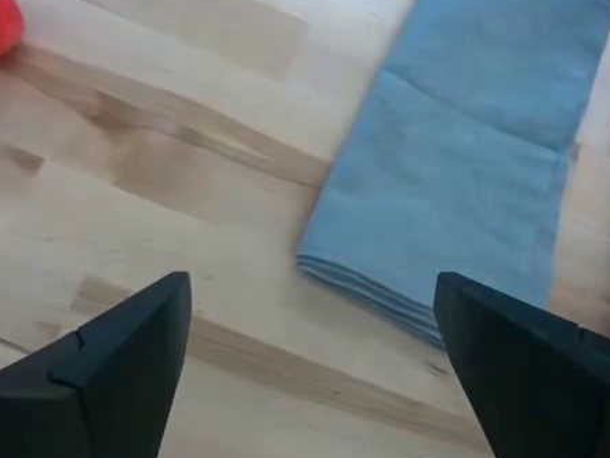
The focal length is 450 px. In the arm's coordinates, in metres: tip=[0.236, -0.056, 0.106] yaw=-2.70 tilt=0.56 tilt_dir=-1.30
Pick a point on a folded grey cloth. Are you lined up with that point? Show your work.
Folded grey cloth: pixel (479, 133)
Spot straight below the gripper: (281, 297)
Offset right in the image ~ 0.112 m
Offset up in the image ~ 0.092 m
Image right, in the arm's axes = (cos(yaw), sin(yaw)) = (cos(-2.70), sin(-2.70)) = (-0.904, -0.427)
Image up, in the arm's axes = (-sin(yaw), cos(yaw)) = (0.427, -0.904)
Move = offset right * image right + offset up * image up = 0.112 * (-0.904, -0.427) + 0.092 * (0.427, -0.904) = (-0.062, -0.131) m
Target = tip + move = (0.236, -0.056) + (-0.062, -0.131) = (0.174, -0.187) m
Distance to move = sqrt((-0.062)**2 + (-0.131)**2) = 0.145 m
Lined up (within 0.02 m)? 0.145 >= 0.02, so no
